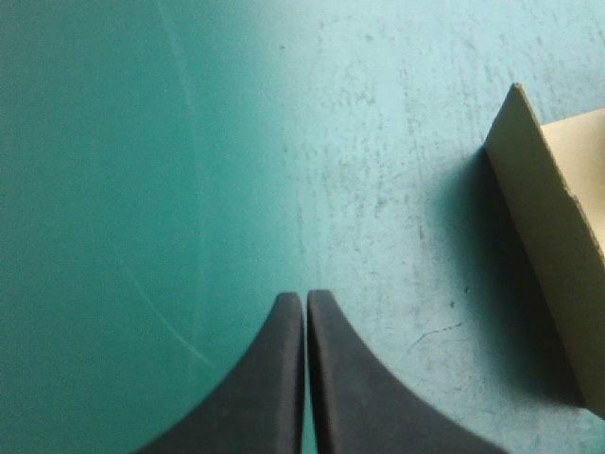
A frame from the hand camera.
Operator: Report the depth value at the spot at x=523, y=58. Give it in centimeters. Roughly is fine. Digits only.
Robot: 35
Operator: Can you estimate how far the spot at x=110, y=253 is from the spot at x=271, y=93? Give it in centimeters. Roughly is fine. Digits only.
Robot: 16
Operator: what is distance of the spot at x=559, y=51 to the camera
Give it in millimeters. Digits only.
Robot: 350
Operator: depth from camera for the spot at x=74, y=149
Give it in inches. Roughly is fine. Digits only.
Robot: 13
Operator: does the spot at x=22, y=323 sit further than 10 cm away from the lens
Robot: Yes.
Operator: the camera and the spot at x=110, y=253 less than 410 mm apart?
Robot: Yes.
